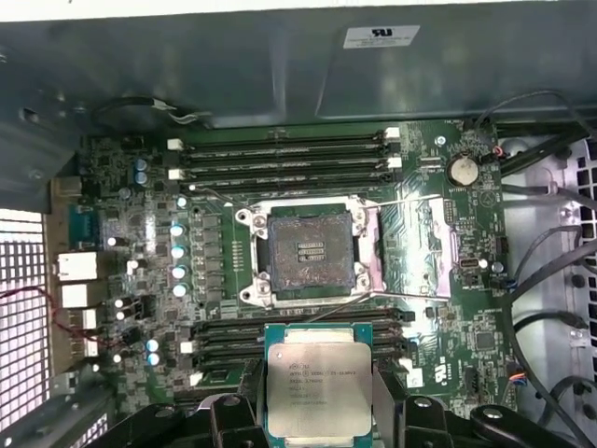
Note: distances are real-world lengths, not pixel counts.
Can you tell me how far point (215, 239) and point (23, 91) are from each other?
0.437 feet

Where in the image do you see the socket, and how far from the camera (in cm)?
(308, 253), 26.0 cm

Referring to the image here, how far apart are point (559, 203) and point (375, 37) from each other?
22.3 cm

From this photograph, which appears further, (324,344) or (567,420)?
(567,420)

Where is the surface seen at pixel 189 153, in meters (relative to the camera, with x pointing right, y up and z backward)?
(-0.074, 0.051, -0.256)

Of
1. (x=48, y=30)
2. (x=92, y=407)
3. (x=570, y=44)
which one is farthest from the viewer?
(x=92, y=407)

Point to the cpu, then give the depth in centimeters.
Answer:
(318,385), 15.1 centimeters

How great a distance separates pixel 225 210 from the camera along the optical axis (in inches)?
10.31

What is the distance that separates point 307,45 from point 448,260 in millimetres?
182

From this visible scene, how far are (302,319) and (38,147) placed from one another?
186 millimetres

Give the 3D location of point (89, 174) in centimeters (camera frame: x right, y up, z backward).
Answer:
(-14.6, 3.8, -25.8)

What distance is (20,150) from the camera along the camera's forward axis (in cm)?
17.5

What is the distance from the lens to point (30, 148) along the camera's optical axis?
0.589 ft

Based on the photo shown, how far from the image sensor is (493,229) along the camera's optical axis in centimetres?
27.0

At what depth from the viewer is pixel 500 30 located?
0.514ft

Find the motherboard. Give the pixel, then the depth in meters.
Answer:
[471,322], 0.266 meters

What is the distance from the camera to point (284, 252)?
0.260 metres

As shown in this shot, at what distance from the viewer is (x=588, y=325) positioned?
0.276 metres

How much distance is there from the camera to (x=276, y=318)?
259mm

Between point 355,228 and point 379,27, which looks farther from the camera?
point 355,228
